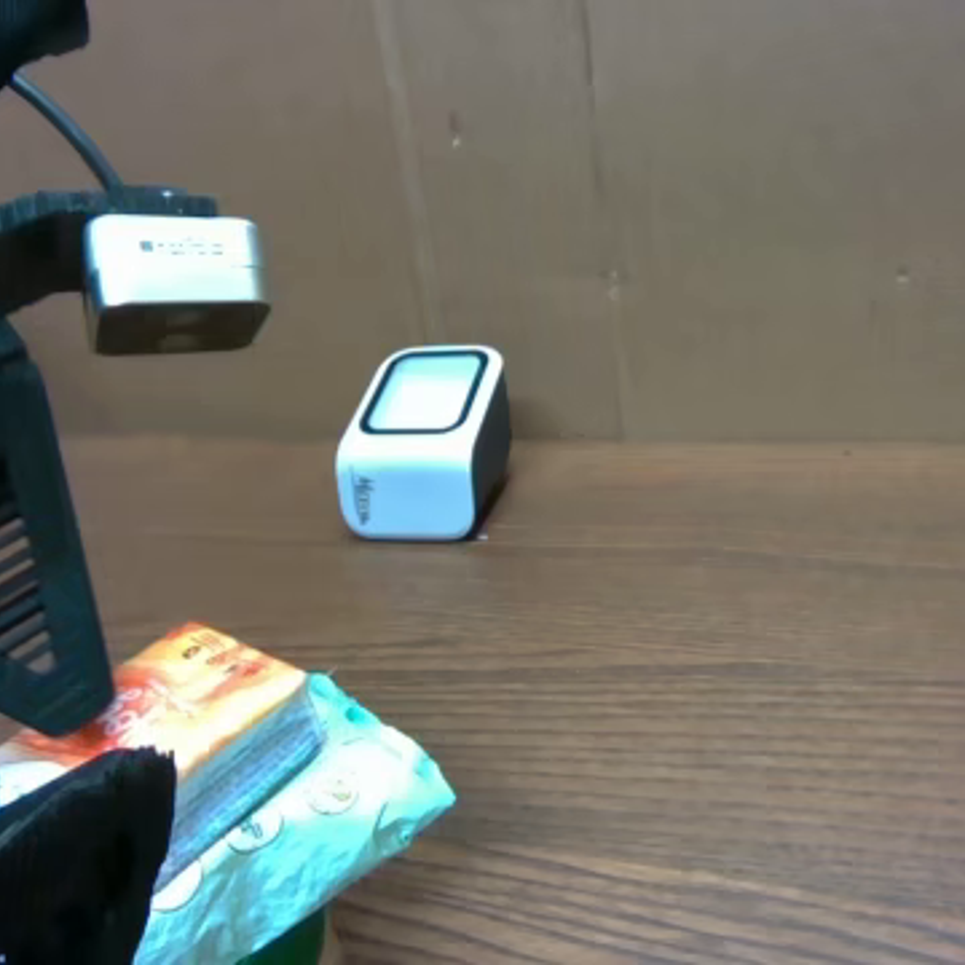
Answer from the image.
To be in line with the small white barcode scanner at 424,446, the fingertips should slide 100 millimetres to the left.
The gripper is lined up with the pale green packet at 347,813 once it moves 59 millimetres to the left and 91 millimetres down.
The forward distance from the fingertips along the gripper's axis to the small white barcode scanner at 424,446 is 410 millimetres.
Projected onto the approach axis, the distance from the fingertips to the pale green packet at 347,813 comes to 86 millimetres.
